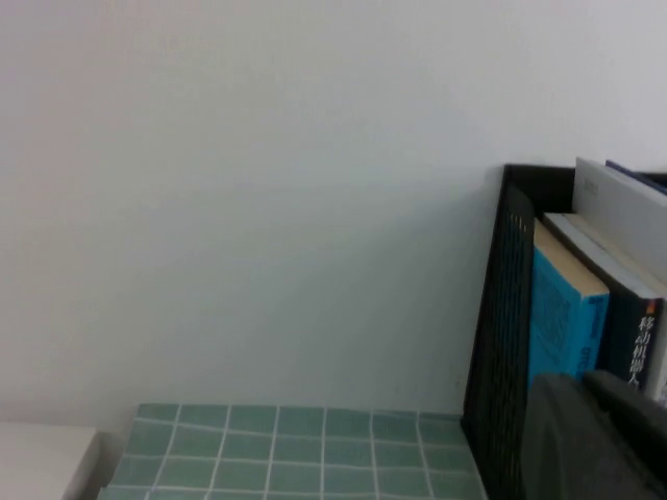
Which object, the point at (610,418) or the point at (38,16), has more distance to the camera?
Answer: the point at (38,16)
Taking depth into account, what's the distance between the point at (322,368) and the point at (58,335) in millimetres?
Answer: about 260 millimeters
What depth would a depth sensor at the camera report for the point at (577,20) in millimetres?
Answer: about 526 millimeters
